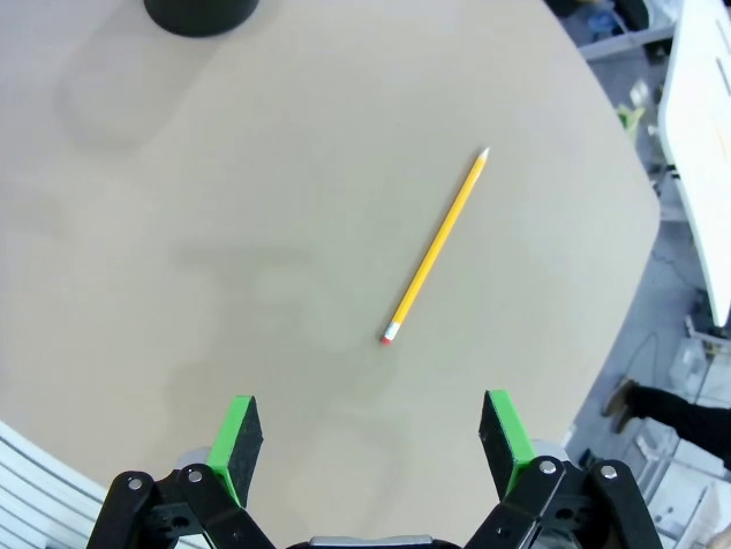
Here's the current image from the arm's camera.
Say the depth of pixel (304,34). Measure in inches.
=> 10.3 in.
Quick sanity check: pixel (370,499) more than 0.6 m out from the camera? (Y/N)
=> N.
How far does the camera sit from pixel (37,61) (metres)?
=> 0.182 m.
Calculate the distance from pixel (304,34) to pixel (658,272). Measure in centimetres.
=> 283.7 cm.
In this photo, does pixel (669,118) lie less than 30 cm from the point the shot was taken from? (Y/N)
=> N.
